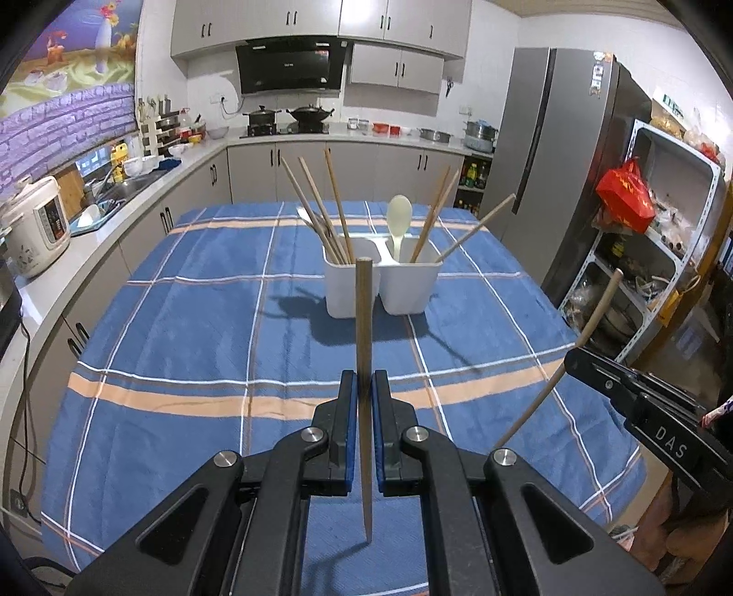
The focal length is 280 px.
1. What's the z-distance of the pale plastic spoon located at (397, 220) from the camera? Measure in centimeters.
37.8 centimeters.
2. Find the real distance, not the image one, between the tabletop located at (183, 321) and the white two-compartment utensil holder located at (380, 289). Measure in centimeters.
28.9 centimeters.
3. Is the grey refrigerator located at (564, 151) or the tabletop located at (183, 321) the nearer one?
The tabletop.
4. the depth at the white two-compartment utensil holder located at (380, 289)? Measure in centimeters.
38.0 centimeters.
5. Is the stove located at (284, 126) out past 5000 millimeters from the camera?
No.
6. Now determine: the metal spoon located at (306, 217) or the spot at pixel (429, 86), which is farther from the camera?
The spot at pixel (429, 86).
